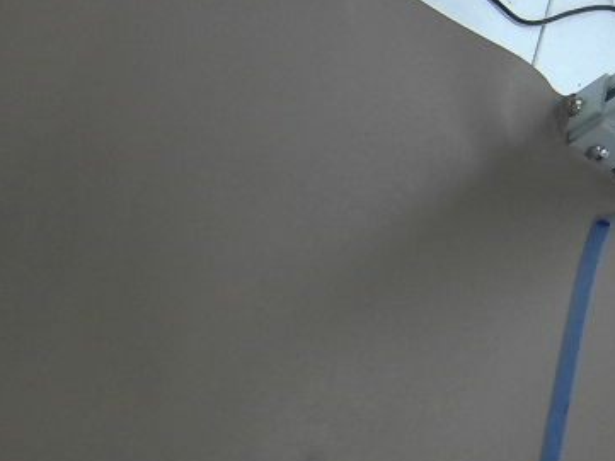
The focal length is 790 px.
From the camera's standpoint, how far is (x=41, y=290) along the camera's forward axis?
0.871 feet

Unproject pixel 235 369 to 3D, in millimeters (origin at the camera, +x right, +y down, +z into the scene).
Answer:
(-26, 51, 288)

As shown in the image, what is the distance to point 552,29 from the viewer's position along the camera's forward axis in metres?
0.624

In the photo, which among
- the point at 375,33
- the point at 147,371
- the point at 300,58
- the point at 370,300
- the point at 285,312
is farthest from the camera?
the point at 375,33

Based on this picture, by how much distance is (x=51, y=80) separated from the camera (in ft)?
0.973

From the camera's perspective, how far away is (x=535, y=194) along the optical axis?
393 millimetres

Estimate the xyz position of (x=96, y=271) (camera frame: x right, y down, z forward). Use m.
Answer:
(-0.075, 0.014, 0.277)

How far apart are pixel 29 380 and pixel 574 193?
0.278 metres

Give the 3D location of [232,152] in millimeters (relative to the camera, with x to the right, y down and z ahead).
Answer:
(-30, -31, 322)

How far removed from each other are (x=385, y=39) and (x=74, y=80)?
0.504 ft

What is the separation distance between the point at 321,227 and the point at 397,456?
3.82 inches

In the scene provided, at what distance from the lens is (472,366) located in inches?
13.36

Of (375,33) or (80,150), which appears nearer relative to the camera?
(80,150)

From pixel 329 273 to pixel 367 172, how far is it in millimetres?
53

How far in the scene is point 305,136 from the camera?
342mm

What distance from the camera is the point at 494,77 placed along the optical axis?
1.341 feet

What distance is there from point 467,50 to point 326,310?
0.548 ft

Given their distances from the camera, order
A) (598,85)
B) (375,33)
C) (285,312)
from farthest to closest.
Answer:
(598,85), (375,33), (285,312)

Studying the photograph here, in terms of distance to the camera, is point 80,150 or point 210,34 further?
point 210,34

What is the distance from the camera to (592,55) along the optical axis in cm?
63.5

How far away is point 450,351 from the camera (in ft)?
1.105

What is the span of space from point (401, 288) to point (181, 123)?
4.47 inches
